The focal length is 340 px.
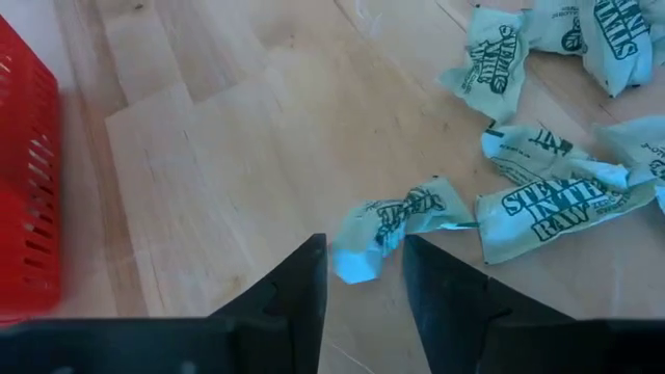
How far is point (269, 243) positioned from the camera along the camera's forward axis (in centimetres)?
12.7

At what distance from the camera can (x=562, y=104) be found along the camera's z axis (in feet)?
0.432

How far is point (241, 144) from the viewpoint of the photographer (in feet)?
0.483

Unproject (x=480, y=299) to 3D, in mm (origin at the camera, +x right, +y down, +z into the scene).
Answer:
(28, 21, 64)

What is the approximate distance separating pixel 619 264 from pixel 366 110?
0.104 meters

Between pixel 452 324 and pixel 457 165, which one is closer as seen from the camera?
pixel 452 324

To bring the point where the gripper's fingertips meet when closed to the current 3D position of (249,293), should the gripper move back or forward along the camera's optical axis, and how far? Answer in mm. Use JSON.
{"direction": "back", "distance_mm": 42}

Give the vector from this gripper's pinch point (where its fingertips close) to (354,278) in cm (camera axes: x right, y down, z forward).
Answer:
(-0.4, 1.0, 0.3)

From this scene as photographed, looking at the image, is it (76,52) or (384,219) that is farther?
(76,52)

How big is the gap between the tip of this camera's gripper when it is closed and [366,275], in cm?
1.0

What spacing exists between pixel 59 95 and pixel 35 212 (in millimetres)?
82

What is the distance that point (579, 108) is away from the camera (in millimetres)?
130

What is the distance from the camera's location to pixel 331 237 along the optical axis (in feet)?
0.409

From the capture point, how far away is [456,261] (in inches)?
3.32

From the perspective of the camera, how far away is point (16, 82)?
5.66 inches

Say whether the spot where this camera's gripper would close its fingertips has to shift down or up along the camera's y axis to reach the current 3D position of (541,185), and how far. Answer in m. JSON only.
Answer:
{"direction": "up", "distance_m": 0.021}

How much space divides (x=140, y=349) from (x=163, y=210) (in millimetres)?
116

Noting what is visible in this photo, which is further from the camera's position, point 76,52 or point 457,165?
point 76,52

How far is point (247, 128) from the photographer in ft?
0.494

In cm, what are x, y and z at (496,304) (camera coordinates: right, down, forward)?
(3.0, 2.1, 6.2)

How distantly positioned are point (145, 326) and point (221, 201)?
0.350ft

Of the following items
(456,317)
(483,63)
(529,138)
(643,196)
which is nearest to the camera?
(456,317)

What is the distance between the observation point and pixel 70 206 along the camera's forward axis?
14.8 centimetres

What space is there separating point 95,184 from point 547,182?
0.589 ft

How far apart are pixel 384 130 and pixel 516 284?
0.074m

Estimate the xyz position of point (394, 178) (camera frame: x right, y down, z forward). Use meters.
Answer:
(0.023, -0.005, 0.130)

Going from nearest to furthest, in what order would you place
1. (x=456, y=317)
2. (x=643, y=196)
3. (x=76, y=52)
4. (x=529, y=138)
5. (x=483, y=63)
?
(x=456, y=317) → (x=643, y=196) → (x=529, y=138) → (x=483, y=63) → (x=76, y=52)
